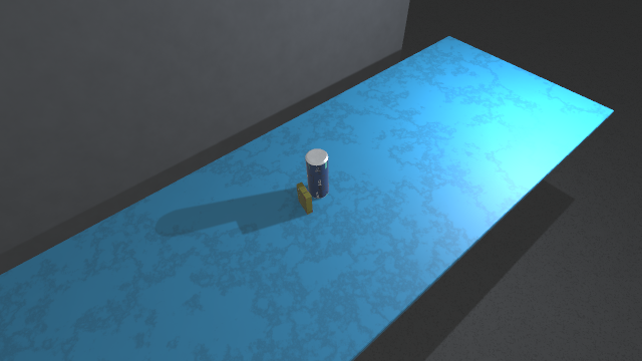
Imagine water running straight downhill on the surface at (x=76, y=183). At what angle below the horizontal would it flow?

90 deg

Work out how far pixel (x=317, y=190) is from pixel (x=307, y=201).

5.4 cm

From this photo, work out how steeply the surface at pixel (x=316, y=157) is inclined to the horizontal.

2 deg

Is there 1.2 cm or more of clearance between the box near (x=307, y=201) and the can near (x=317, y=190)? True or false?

true

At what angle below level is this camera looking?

51 deg

